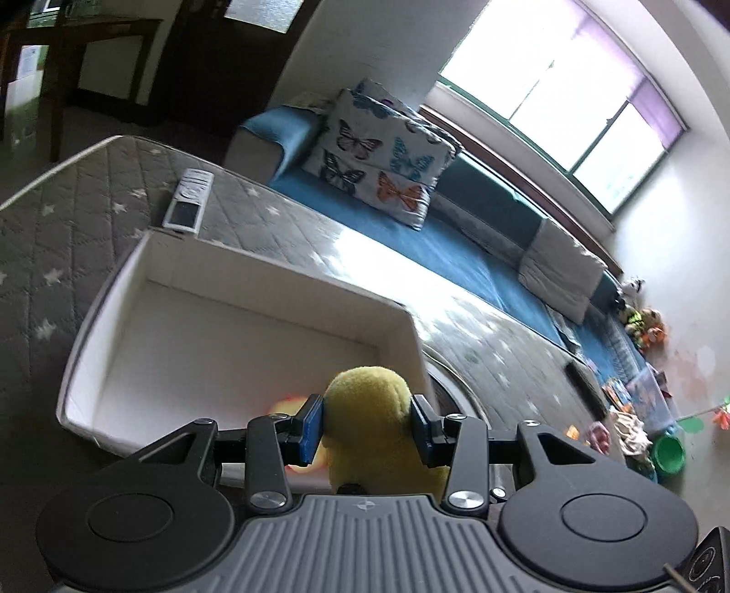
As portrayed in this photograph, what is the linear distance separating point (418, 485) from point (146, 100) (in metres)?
2.51

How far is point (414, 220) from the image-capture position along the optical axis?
4.858 ft

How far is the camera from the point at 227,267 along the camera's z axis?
28.8cm

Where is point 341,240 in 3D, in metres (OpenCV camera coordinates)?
(-0.041, -0.125, 0.520)

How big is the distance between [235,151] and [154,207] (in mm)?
813

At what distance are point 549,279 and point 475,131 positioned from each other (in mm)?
1156

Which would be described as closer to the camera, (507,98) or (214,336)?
(214,336)

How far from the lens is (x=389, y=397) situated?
0.13 meters

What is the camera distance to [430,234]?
155.0cm

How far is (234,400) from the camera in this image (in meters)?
0.27

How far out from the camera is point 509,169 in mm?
1883

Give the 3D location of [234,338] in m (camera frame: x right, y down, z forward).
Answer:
(-0.126, 0.017, 0.304)

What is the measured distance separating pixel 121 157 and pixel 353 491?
22.52 inches

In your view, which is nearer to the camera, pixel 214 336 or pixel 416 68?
pixel 214 336

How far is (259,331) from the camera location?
12.75 inches

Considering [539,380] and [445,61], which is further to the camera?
[445,61]

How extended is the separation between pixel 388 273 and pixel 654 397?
1901mm

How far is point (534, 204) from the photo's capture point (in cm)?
185.3

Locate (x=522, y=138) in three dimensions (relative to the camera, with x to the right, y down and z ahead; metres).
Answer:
(1.193, -1.400, 2.143)

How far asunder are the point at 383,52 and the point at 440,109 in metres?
0.74

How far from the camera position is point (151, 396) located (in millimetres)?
226

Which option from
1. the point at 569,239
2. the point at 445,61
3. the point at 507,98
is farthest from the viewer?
the point at 507,98

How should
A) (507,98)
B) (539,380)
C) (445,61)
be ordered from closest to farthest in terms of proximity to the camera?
(539,380) → (445,61) → (507,98)
